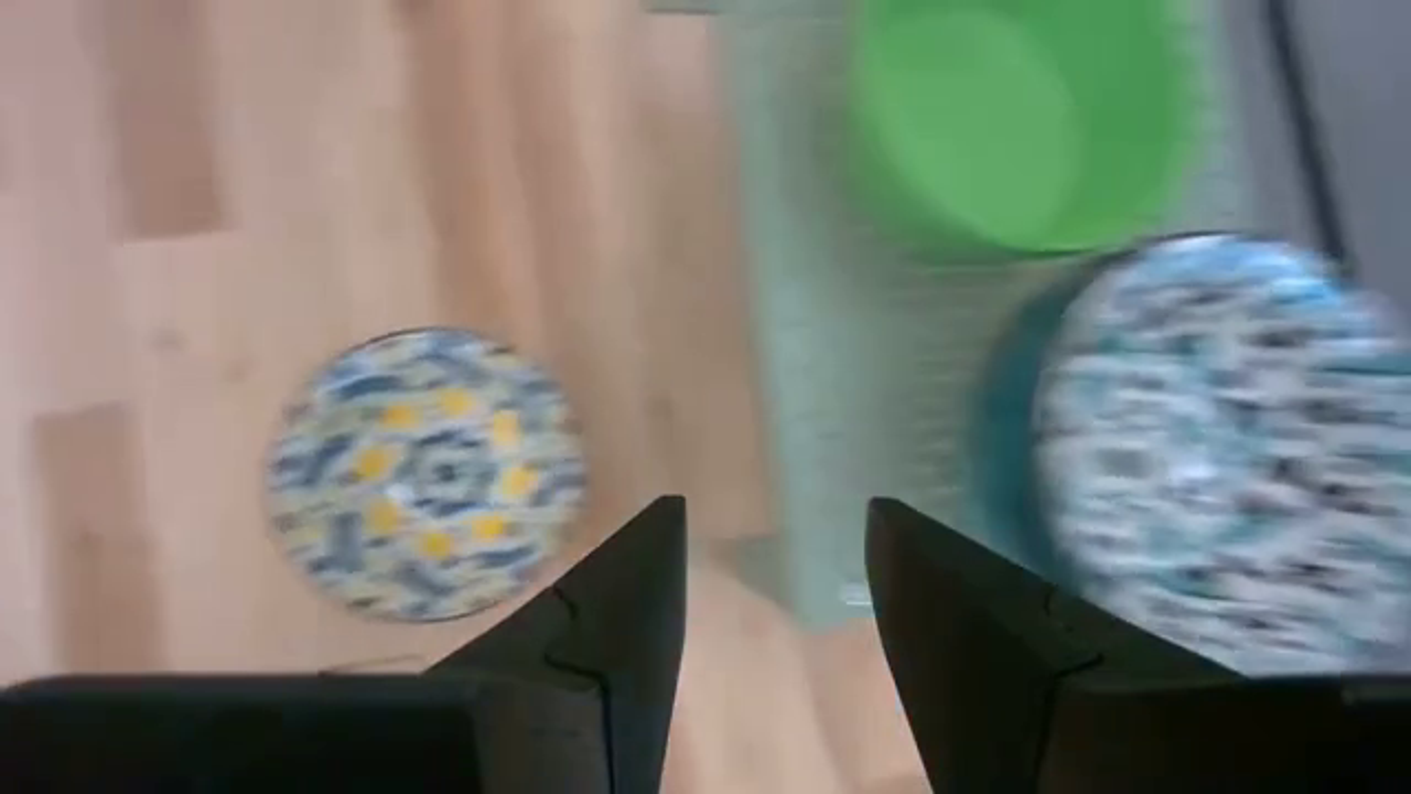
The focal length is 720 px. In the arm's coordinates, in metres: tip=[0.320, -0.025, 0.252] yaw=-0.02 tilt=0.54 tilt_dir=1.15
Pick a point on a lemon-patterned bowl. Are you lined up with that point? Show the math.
Lemon-patterned bowl: pixel (424, 475)
Where the gripper would land: (608, 508)
Offset right in the image ≈ -0.087 m
Offset up in the image ≈ 0.015 m
Image right, in the arm's axes = (cos(yaw), sin(yaw)) = (cos(-0.02), sin(-0.02)) = (1.000, -0.020)
Image up, in the arm's axes = (-sin(yaw), cos(yaw)) = (0.020, 1.000)
Move = offset right × image right + offset up × image up = -0.087 × (1.000, -0.020) + 0.015 × (0.020, 1.000) = (-0.087, 0.017) m
New position = tip + move = (0.320, -0.025) + (-0.087, 0.017) = (0.233, -0.008) m
Distance to move = √((-0.087)² + 0.017²) = 0.089 m
Lined up (within 0.02 m)? 0.089 ≥ 0.02, so no
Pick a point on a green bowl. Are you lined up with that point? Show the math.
Green bowl: pixel (1026, 95)
Where the gripper would land: (608, 508)
Offset right in the image ≈ 0.129 m
Offset up in the image ≈ 0.149 m
Image right, in the arm's axes = (cos(yaw), sin(yaw)) = (cos(-0.02), sin(-0.02)) = (1.000, -0.020)
Image up, in the arm's axes = (-sin(yaw), cos(yaw)) = (0.020, 1.000)
Move = offset right × image right + offset up × image up = 0.129 × (1.000, -0.020) + 0.149 × (0.020, 1.000) = (0.132, 0.146) m
New position = tip + move = (0.320, -0.025) + (0.132, 0.146) = (0.452, 0.121) m
Distance to move = √(0.132² + 0.146²) = 0.197 m
Lined up (within 0.02 m)? 0.197 ≥ 0.02, so no
